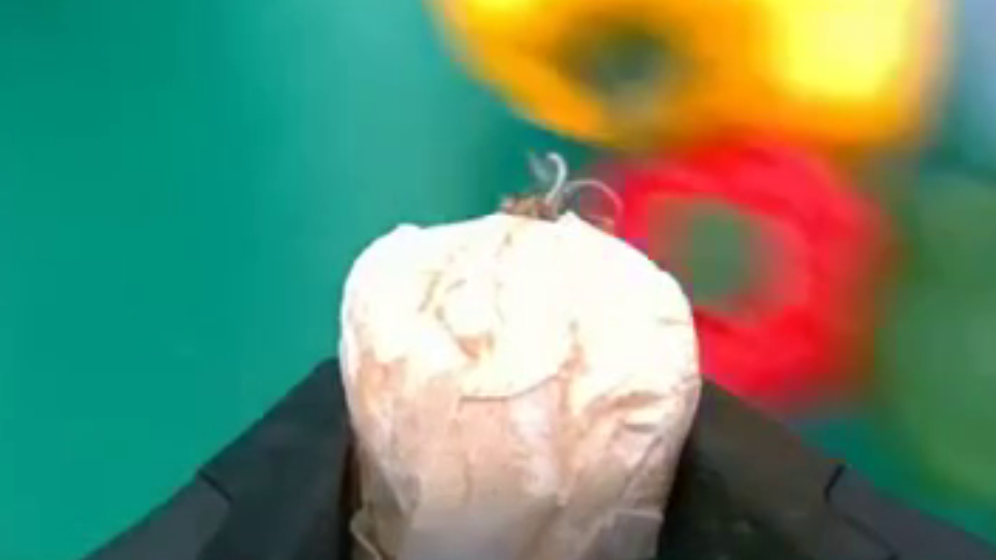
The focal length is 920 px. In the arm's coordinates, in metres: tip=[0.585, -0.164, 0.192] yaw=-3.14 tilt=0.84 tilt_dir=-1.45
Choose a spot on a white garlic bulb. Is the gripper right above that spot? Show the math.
White garlic bulb: at (510, 420)
Spot straight below the gripper: (465, 401)
Offset right in the picture ≈ 0.004 m
Offset up in the picture ≈ -0.010 m
Picture right, in the arm's axes = (cos(yaw), sin(yaw)) = (cos(-3.14), sin(-3.14)) = (-1.000, -0.002)
Picture up, in the arm's axes = (-sin(yaw), cos(yaw)) = (0.002, -1.000)
Move = offset right × picture right + offset up × picture up = 0.004 × (-1.000, -0.002) + (-0.010) × (0.002, -1.000) = (-0.004, 0.010) m
New position = tip + move = (0.585, -0.164) + (-0.004, 0.010) = (0.581, -0.154) m
Distance to move = √((-0.004)² + 0.010²) = 0.011 m
Lined up (within 0.02 m)? 0.011 < 0.02, so yes
